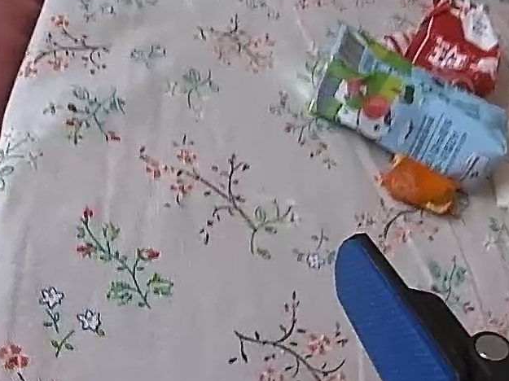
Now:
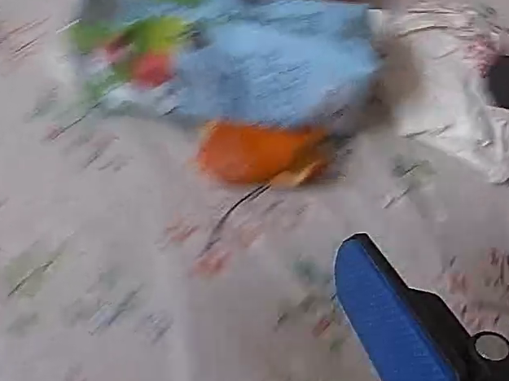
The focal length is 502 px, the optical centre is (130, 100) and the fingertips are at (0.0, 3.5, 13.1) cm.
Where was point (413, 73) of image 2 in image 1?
out of view
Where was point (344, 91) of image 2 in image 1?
[479, 162]
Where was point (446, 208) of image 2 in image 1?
out of view
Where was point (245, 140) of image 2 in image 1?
[415, 174]
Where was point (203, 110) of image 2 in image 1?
[394, 145]
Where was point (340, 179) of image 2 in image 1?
[460, 219]
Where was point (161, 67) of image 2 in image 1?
[383, 107]
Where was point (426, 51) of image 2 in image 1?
out of view
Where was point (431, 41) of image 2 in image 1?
out of view
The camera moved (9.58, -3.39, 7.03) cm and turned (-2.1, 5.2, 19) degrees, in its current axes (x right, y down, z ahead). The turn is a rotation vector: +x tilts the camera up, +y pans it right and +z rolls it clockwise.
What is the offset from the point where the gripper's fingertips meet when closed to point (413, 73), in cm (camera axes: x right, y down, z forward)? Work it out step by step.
In image 1: out of view, so can't triangulate
Depth by eye ≈ 20.3 cm
Right of the camera ≈ 12.9 cm
Down from the camera ≈ -1.2 cm
From the fingertips = (right, down, depth) - fingertips = (12.9, -1.2, 20.3) - (0.0, 3.5, 13.1) = (12.9, -4.7, 7.2) cm
Between the fingers? no
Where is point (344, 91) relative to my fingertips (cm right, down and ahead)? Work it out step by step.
In image 1: (479, 162)
Lens distortion: too large to triangulate
Depth by eye ≈ 17.2 cm
Right of the camera ≈ 7.8 cm
Down from the camera ≈ -0.3 cm
From the fingertips = (right, down, depth) - fingertips = (7.8, -0.3, 17.2) - (0.0, 3.5, 13.1) = (7.8, -3.8, 4.1) cm
Between the fingers? no
